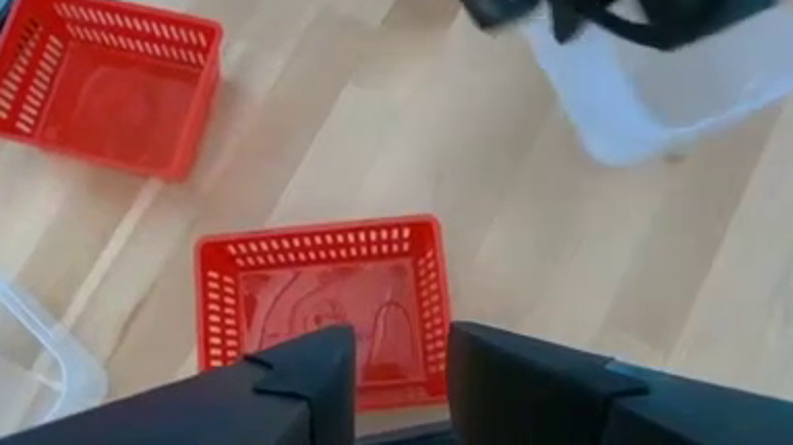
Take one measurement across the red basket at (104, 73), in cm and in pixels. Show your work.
Actual size: about 11.3 cm
Edges: (79, 156), (117, 3)
Size in the image = sqrt((117 - 79)^2 + (156 - 3)^2) = 158 px
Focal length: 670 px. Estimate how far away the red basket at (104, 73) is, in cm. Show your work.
Distance from the camera = focal length * actual size / size in the image = 670 * 11.3 / 158 = 47.9 cm
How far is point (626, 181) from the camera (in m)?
0.475
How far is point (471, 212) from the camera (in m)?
0.475
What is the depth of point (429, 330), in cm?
44.0
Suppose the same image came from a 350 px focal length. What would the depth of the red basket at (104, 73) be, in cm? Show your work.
Distance from the camera = focal length * actual size / size in the image = 350 * 11.3 / 158 = 25.0 cm
